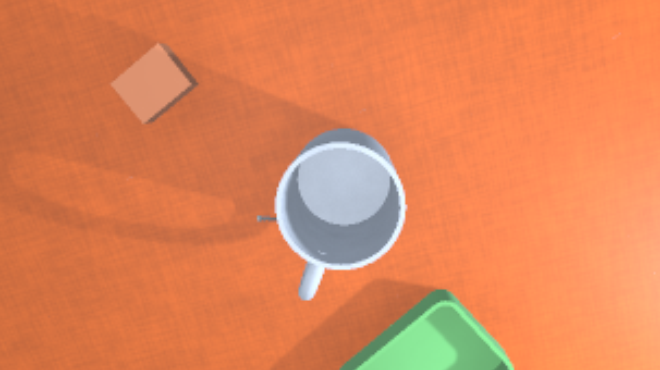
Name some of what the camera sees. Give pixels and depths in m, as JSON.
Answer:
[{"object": "mug", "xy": [340, 203], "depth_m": 0.407}, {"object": "block", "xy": [153, 83], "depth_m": 0.384}]

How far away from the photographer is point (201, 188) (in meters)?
0.414

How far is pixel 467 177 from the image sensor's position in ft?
1.324

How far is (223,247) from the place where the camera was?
0.420 metres

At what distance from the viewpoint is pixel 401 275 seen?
418mm

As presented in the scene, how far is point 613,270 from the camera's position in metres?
0.410

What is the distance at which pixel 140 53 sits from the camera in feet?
1.312

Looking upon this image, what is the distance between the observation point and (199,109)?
1.327 ft
